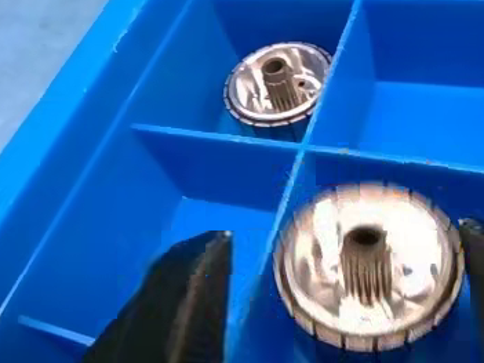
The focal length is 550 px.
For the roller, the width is 4 cm.
